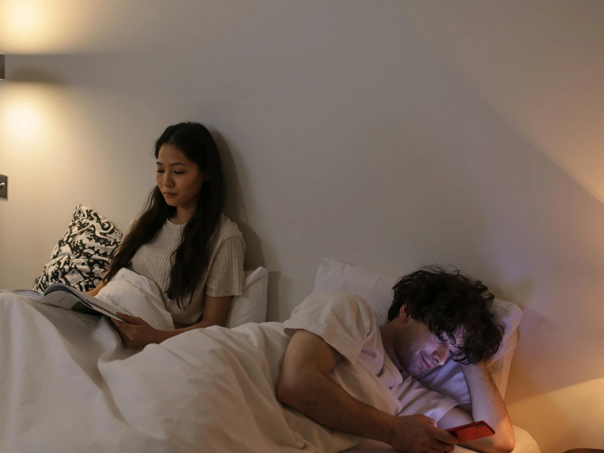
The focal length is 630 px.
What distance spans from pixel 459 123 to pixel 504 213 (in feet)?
0.92

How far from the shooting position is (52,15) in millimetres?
2747

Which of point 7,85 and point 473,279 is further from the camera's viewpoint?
point 7,85

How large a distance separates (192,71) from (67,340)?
45.6 inches

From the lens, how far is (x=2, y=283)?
3.12 metres

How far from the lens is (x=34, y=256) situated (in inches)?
117

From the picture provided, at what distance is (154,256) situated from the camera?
2.25m

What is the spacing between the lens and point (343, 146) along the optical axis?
2009mm

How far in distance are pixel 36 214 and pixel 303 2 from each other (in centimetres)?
167

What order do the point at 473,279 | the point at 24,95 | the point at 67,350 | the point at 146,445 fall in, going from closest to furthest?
the point at 146,445, the point at 67,350, the point at 473,279, the point at 24,95

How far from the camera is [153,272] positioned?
223 centimetres

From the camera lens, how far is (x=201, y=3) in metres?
2.28

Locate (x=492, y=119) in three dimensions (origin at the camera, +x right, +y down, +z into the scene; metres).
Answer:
(0.52, -0.29, 1.73)

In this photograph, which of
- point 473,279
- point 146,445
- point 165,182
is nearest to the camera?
point 146,445

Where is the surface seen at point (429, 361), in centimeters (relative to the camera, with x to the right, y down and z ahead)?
(35, 37, 174)

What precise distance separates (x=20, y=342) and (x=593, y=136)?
1.48m

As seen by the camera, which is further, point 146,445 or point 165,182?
point 165,182

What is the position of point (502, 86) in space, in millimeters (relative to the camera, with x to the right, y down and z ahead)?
(535, -374, 1707)

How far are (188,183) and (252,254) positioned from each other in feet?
1.12

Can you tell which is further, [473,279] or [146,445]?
[473,279]

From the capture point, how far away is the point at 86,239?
253cm

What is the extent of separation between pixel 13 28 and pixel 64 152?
2.08 ft

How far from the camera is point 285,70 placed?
6.92ft
